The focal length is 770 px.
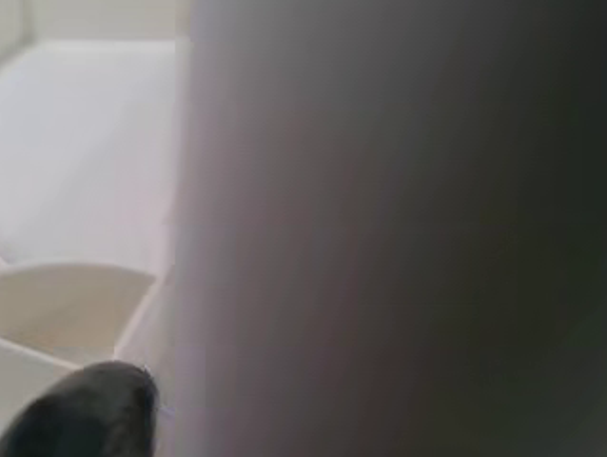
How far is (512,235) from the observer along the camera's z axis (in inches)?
2.01

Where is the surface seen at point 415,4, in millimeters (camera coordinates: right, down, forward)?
(6, -13, 47)

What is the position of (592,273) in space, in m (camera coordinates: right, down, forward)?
(0.018, 0.003, 0.051)

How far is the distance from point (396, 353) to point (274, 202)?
1.3 cm

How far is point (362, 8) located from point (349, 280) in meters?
0.017

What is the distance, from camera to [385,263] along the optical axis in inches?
2.02

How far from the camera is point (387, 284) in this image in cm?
5.1

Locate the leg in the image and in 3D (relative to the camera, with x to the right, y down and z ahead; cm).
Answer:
[484,298], at (1.2, 0.5, 5.2)

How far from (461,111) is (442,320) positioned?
13 millimetres

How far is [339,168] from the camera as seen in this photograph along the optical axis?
0.049 m

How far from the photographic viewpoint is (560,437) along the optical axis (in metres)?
0.054

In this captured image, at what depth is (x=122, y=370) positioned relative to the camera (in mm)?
80

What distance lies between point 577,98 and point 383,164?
1.2 centimetres

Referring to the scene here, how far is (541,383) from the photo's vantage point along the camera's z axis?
53mm

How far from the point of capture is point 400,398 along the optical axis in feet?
0.174
